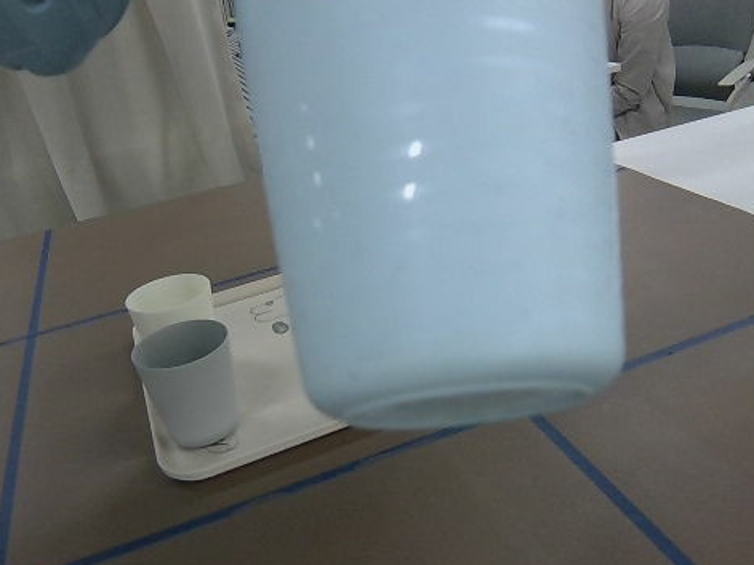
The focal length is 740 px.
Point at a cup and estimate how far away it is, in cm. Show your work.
Pixel: (165, 359)
Edges: (170, 325), (222, 438)
Size in the image = sqrt((222 - 170)^2 + (438 - 325)^2) = 124 px
True size: about 10.2 cm
Distance = focal length * true size / size in the image = 740 * 10.2 / 124 = 60.9 cm
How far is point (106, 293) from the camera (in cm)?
91.4
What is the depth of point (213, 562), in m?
0.486
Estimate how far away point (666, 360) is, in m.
0.614
